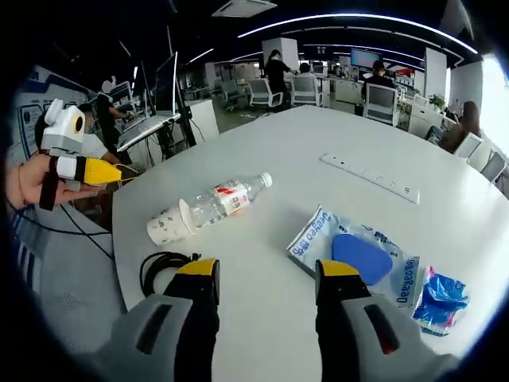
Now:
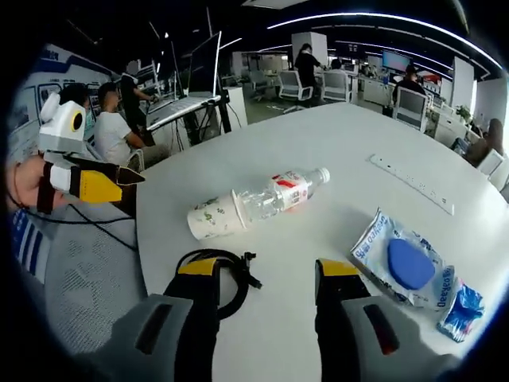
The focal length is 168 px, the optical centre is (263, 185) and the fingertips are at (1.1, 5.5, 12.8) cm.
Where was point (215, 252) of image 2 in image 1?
[168, 255]
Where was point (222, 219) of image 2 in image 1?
[172, 225]
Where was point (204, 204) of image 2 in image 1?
[160, 213]
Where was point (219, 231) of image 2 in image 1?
[171, 236]
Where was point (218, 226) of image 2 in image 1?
[169, 232]
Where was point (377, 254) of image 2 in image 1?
[318, 250]
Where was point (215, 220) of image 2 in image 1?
[166, 227]
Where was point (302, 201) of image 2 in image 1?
[244, 205]
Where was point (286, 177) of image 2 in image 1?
[226, 185]
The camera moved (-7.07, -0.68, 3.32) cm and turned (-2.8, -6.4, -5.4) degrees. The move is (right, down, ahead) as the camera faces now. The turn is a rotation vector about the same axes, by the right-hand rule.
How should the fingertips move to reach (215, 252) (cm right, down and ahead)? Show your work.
Match in image 1: (168, 255)
Lens distortion: too large to triangulate
Depth ≈ 23.2 cm
Right of the camera ≈ -7.3 cm
Down from the camera ≈ 10.2 cm
Offset = (right, down, depth) - fingertips = (-7.3, 10.2, 23.2) - (1.1, 5.5, 12.8) = (-8.4, 4.7, 10.4) cm
Between the fingers? no
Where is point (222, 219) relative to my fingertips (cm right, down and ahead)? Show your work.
Match in image 1: (172, 225)
Lens distortion: too large to triangulate
Depth ≈ 23.0 cm
Right of the camera ≈ -5.8 cm
Down from the camera ≈ 4.8 cm
Offset = (right, down, depth) - fingertips = (-5.8, 4.8, 23.0) - (1.1, 5.5, 12.8) = (-6.9, -0.7, 10.2) cm
Between the fingers? no
